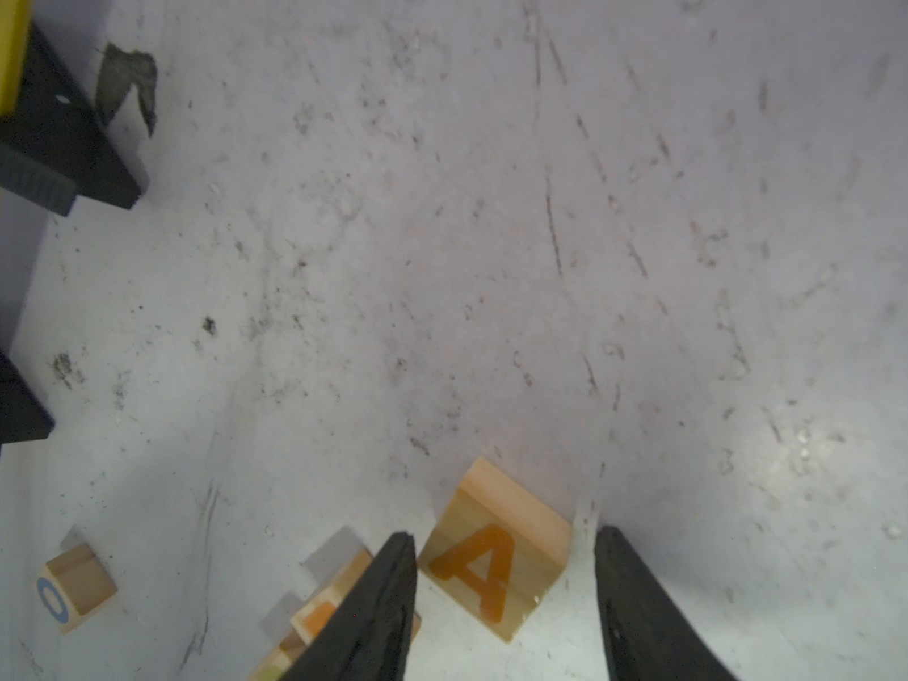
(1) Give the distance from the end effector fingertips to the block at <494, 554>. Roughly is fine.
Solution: 4mm.
